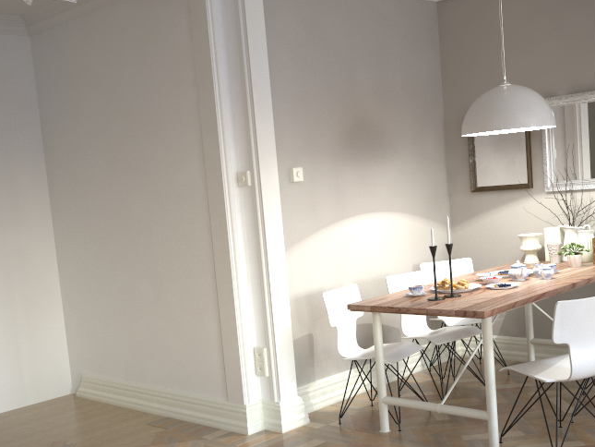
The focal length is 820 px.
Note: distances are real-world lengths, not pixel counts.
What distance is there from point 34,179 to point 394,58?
8.98ft

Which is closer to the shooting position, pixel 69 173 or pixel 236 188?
pixel 236 188

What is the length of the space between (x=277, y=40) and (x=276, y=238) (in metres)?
1.22

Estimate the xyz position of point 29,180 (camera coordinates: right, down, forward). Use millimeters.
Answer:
(-1959, -314, 5948)

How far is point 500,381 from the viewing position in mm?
5459

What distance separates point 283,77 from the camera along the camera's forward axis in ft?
16.6

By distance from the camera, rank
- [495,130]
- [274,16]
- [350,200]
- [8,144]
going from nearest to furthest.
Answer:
[495,130] < [274,16] < [350,200] < [8,144]

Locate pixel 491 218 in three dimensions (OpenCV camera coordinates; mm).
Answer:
(1421, -32, 6103)

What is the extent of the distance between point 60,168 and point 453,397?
3180 millimetres

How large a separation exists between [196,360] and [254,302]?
0.59 metres

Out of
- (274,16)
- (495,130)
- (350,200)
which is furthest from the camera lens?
(350,200)

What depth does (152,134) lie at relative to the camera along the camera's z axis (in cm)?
511

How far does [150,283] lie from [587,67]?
3179 mm

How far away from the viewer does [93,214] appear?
5664 millimetres

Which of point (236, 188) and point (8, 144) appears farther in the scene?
point (8, 144)

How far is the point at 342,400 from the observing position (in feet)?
17.4

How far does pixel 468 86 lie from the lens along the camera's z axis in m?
6.14

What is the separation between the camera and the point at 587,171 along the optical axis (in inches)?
219

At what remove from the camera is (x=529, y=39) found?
5788 millimetres

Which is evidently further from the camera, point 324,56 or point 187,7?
point 324,56

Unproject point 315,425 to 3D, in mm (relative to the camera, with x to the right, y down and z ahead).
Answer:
(105, 1198, 4801)

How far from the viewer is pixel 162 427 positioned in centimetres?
501

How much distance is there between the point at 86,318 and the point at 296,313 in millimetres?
1733
